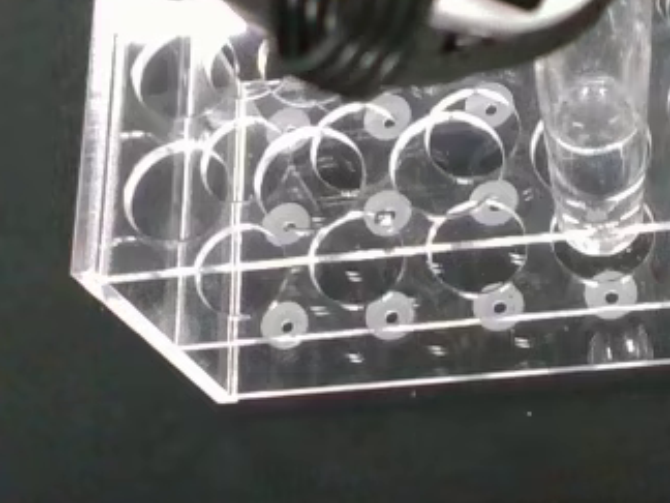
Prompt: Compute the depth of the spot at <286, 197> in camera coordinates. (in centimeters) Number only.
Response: 28.5

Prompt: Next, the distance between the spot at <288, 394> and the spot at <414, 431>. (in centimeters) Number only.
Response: 3.0

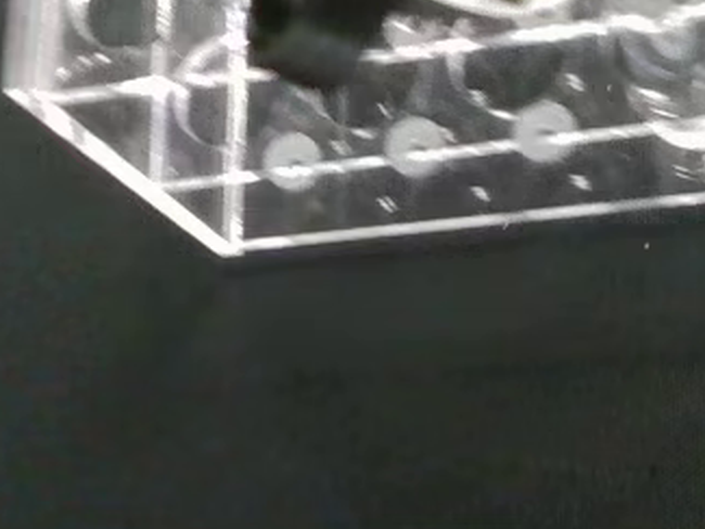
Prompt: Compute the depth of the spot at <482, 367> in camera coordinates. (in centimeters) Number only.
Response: 22.9

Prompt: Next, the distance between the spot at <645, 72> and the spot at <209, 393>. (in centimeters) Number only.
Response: 9.7

